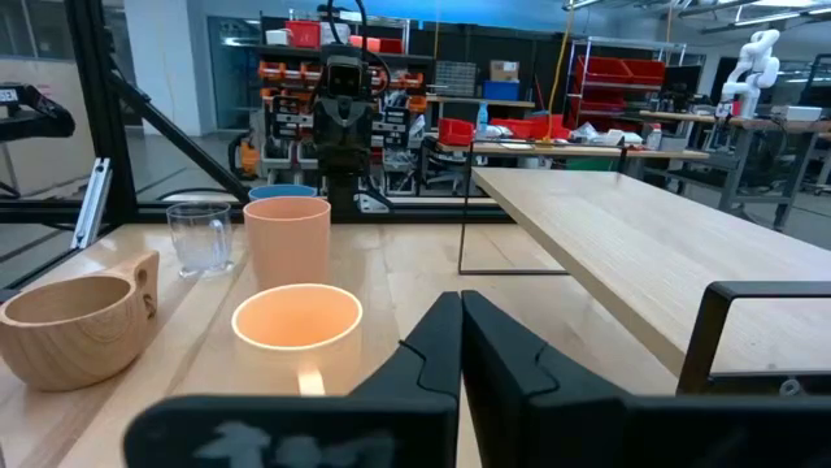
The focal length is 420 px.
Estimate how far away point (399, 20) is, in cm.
401.4
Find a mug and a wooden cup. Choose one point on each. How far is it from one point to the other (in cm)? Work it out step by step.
Mug: pixel (295, 324), depth ≈ 32.1 cm
Wooden cup: pixel (75, 323), depth ≈ 30.7 cm
Gap in the image plane ≈ 15.9 cm
Depth gap = 32.1 − 30.7 = 1.4 cm
Straight-line distance = √(gap in the image plane² + depth gap²) = √(15.9² + 1.4²) = 16.0 cm
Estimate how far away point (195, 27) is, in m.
4.489
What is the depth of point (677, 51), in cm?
466.4
